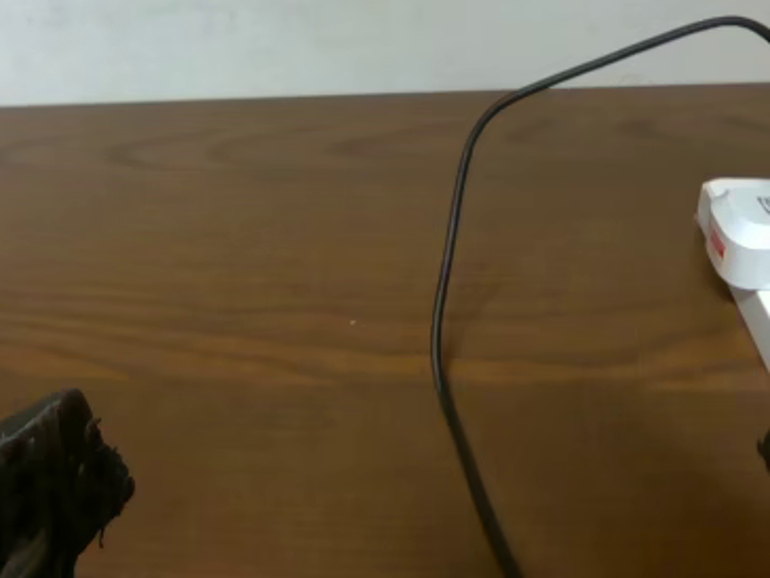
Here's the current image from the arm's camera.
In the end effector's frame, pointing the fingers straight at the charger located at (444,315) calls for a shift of 8 mm to the right and 133 mm down.
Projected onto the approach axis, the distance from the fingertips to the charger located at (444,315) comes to 225 mm.
